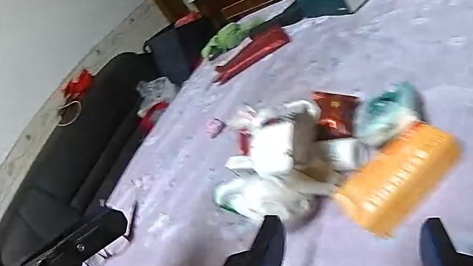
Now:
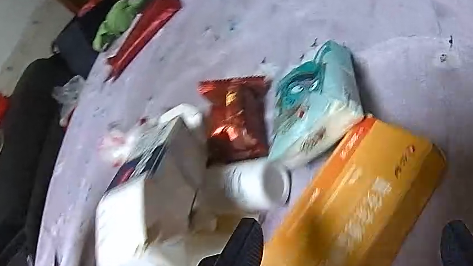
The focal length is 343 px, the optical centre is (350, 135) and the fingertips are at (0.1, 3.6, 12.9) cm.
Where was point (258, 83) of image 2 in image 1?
[353, 100]
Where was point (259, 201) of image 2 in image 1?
[346, 161]
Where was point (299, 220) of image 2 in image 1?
[370, 169]
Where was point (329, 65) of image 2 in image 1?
[403, 95]
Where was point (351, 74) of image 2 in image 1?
[416, 101]
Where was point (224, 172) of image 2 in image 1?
[326, 143]
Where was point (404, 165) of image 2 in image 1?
[438, 145]
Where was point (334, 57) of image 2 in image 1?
[407, 91]
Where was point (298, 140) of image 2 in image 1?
[379, 128]
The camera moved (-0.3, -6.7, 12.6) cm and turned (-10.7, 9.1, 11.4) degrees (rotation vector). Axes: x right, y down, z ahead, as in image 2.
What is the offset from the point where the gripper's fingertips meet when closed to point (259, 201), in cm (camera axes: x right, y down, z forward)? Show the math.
Match in image 1: (346, 161)
Lens distortion: small
Corrected for the turn = (346, 161) rotated by (10.7, -9.1, -11.4) degrees = (290, 103)
Shift in y = 103 − 201 = -98 px
Pixels from centre = 103 − 135 = -32 px
Depth = (focal length × move down − pixels from centre × move ahead) ÷ shift = (343 × (-6.7) − (-32) × 12.6) ÷ (-98) = (-2298.1 − (-403.2)) ÷ (-98) = -1894.9 ÷ (-98) = 19.3 cm
Right of the camera ≈ -5.3 cm
Down from the camera ≈ 3.8 cm
From the fingertips = (right, down, depth) − fingertips = (-5.3, 3.8, 19.3) − (0.1, 3.6, 12.9) = (-5.4, 0.2, 6.4) cm
Would the fingertips close on that exact spot? no
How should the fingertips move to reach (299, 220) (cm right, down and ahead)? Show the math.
Match in image 1: (370, 169)
Lens distortion: small
Corrected for the turn = (370, 169) rotated by (10.7, -9.1, -11.4) degrees = (316, 106)
Shift in y = 106 − 220 = -114 px
Pixels from centre = 106 − 135 = -29 px
Depth = (focal length × move down − pixels from centre × move ahead) ÷ shift = (343 × (-6.7) − (-29) × 12.6) ÷ (-114) = (-2298.1 − (-365.4)) ÷ (-114) = -1932.7 ÷ (-114) = 17.0 cm
Right of the camera = (x − centre x) × depth ÷ focal length = (299 − 350) × 17.0 ÷ 343 = -2.5 cm
Down from the camera = (y − centre y) × depth ÷ focal length = (220 − 135) × 17.0 ÷ 343 = 4.2 cm
From the fingertips = (right, down, depth) − fingertips = (-2.5, 4.2, 17.0) − (0.1, 3.6, 12.9) = (-2.6, 0.6, 4.1) cm
Would the fingertips close on that exact spot? no
